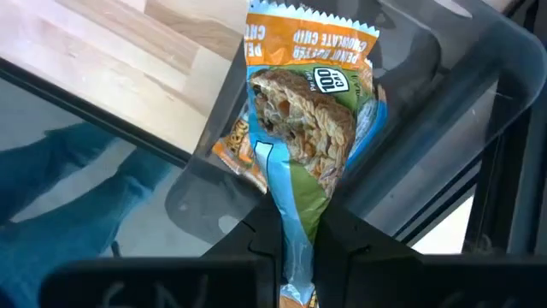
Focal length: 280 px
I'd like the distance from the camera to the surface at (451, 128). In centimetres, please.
19.3cm

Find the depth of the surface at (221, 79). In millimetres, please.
224mm

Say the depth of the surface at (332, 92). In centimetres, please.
8.2cm

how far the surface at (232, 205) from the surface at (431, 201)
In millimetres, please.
161mm

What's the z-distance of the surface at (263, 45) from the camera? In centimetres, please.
8.0cm

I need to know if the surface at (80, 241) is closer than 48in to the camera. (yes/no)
yes

